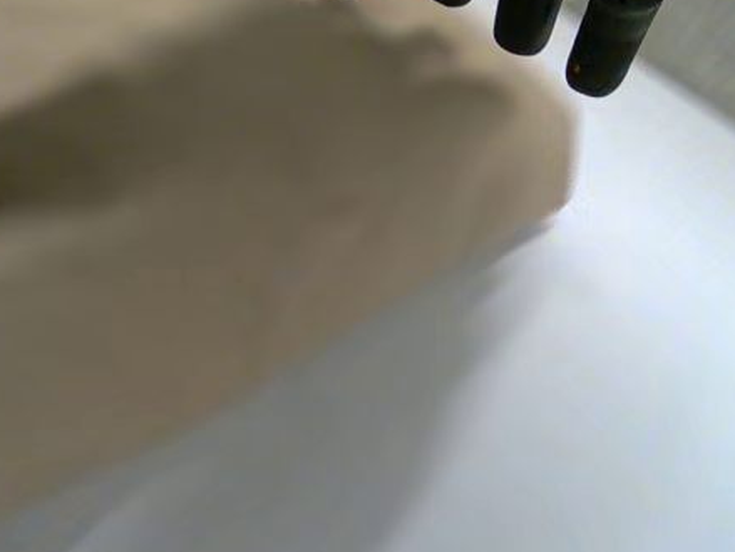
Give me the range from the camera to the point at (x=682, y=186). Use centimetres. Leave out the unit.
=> 34.9
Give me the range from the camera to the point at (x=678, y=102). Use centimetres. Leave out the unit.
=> 48.2
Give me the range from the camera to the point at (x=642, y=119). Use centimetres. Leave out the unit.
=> 40.7
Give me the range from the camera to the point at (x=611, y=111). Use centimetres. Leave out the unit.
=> 39.3
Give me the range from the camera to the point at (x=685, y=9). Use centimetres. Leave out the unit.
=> 49.6
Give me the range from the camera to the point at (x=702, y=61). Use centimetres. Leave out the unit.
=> 50.1
